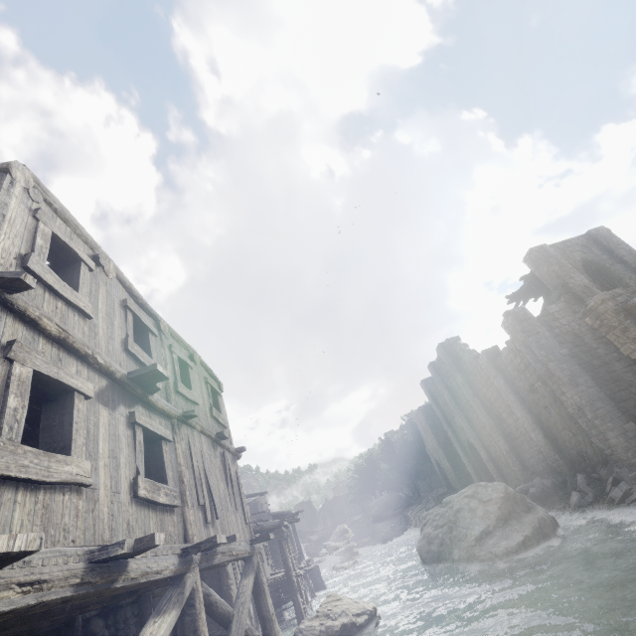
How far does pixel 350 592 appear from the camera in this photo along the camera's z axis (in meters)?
22.1

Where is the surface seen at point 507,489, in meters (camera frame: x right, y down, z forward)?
(9.48, 8.59, 15.93)

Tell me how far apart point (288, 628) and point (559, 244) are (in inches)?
1182

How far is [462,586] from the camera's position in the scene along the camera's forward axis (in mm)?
14992

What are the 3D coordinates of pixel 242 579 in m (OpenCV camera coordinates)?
(-1.90, 6.63, 8.05)

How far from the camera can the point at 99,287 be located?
6.20 metres

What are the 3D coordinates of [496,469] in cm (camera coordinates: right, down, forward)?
(1542, 1310, 2748)

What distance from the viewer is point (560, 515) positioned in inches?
664

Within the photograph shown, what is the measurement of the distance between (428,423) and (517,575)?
28.4 m

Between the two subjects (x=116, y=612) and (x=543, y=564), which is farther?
(x=543, y=564)

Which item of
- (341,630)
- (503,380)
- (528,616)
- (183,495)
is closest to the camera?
(183,495)

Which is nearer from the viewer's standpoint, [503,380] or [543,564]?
[543,564]

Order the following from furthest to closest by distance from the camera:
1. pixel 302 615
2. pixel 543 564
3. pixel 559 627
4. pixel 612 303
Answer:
pixel 302 615 → pixel 612 303 → pixel 543 564 → pixel 559 627

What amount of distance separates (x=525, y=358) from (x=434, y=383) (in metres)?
15.9

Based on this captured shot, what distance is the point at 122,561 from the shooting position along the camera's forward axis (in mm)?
3920

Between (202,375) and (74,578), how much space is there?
7593 mm

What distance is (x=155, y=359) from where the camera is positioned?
7410 mm

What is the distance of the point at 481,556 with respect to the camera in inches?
566

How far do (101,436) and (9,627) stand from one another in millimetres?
2018

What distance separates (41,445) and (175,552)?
2748 mm

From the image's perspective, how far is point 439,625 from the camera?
12109 mm

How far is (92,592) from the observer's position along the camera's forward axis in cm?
343

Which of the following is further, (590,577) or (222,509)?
(590,577)
